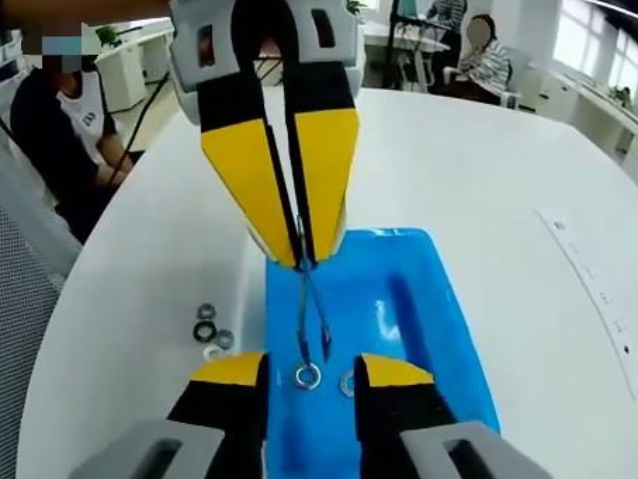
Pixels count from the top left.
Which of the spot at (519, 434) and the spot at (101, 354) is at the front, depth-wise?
The closer one is the spot at (519, 434).
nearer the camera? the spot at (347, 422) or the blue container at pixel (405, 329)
That's the spot at (347, 422).
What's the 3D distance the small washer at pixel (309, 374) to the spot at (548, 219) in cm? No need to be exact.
It comes to 37 cm.
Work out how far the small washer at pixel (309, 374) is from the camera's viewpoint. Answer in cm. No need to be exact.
Estimated at 19 cm.
